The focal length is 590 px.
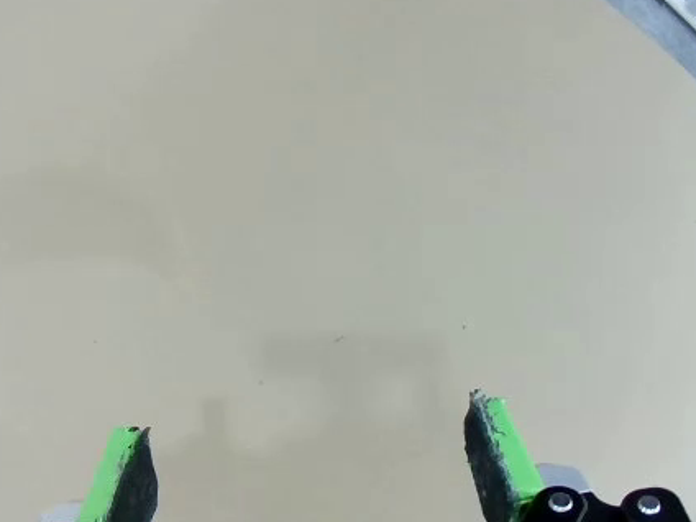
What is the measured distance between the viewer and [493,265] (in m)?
0.28

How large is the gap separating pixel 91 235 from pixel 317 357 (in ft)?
0.38

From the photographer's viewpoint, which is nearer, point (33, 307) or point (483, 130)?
point (33, 307)

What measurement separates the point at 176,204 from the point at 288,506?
5.72 inches

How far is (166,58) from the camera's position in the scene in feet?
0.86

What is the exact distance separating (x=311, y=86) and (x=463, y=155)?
0.269 ft

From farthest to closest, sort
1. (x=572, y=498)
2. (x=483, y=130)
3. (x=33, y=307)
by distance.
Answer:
(x=483, y=130)
(x=33, y=307)
(x=572, y=498)

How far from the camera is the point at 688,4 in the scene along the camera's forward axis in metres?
1.20

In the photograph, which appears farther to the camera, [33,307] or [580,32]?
[580,32]

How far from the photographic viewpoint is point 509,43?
30.0 centimetres

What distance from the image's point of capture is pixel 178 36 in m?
0.26

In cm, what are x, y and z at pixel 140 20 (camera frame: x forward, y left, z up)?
(26.1, 10.1, 11.9)

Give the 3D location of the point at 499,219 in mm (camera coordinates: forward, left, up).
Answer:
(285, -75, 21)

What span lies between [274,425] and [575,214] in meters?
0.18

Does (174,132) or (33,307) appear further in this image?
(174,132)

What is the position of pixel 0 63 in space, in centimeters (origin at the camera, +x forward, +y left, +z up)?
(24.4, 17.0, 9.9)

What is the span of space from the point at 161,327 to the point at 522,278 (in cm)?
17.3

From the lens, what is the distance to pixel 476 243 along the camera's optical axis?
0.28 m

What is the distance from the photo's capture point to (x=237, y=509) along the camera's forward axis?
0.24m

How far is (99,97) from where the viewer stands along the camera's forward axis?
253mm

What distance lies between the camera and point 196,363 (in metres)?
0.25

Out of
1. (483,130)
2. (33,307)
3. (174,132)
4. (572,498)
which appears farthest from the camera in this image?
(483,130)

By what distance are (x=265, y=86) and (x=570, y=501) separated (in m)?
0.23
